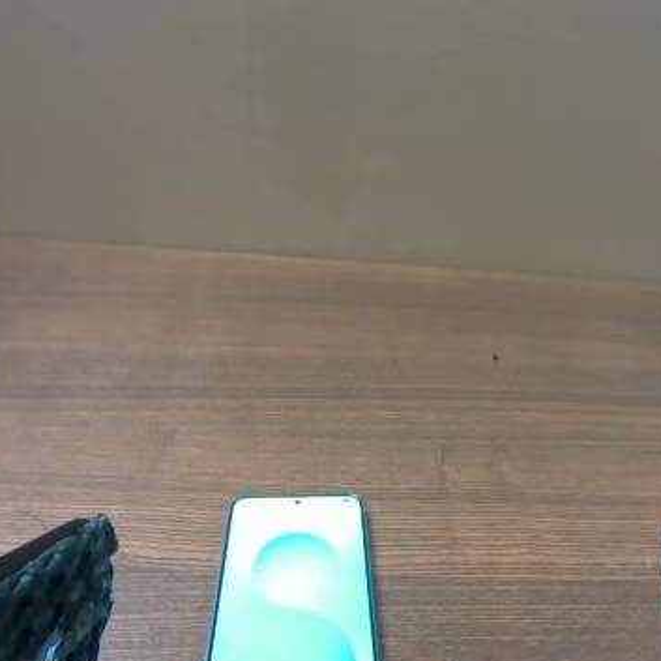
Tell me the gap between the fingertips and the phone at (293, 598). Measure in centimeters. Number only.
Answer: 19.8
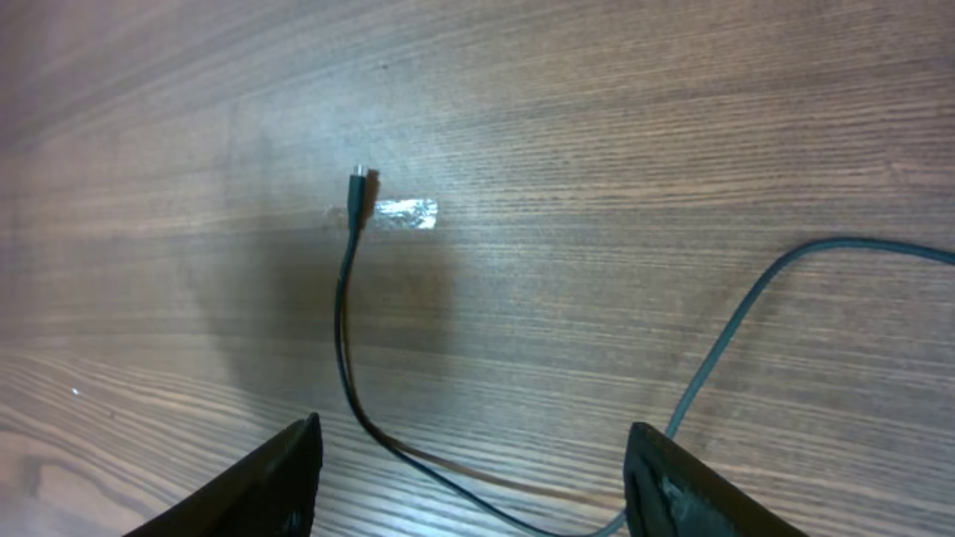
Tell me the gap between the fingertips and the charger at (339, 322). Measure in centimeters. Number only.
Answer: 23.9
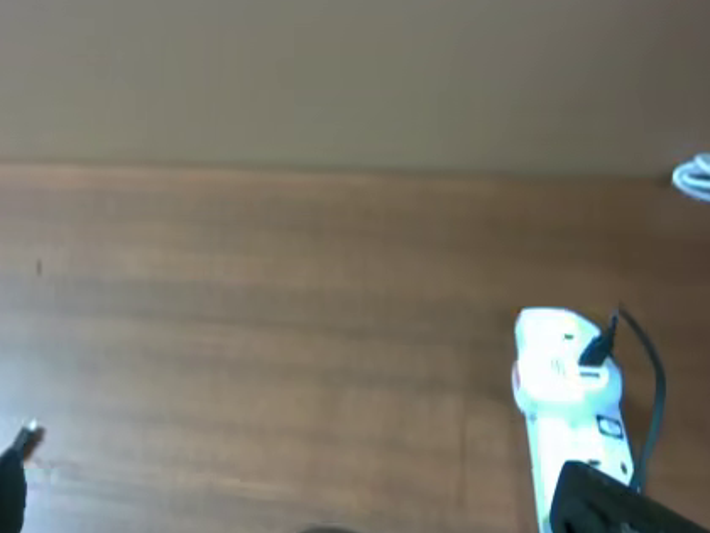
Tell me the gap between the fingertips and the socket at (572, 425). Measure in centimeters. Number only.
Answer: 37.2
